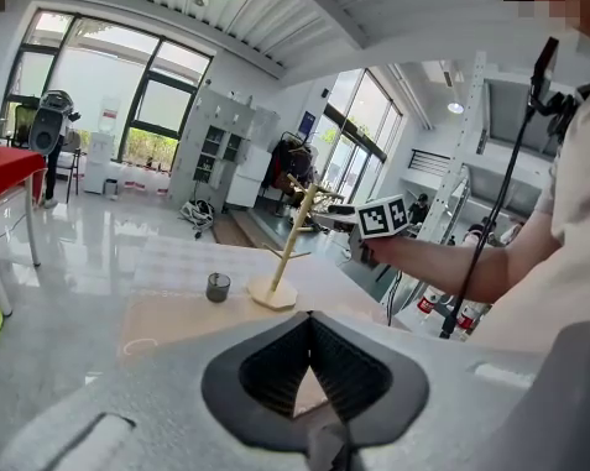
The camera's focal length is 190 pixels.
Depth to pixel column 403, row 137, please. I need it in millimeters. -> 5264 mm
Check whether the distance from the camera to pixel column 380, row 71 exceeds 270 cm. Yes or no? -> yes
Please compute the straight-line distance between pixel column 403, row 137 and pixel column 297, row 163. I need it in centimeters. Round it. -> 476 cm
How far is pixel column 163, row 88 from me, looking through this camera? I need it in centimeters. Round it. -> 217 cm
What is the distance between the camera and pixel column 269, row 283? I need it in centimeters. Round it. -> 57 cm
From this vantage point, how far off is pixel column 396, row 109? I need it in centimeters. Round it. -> 488 cm
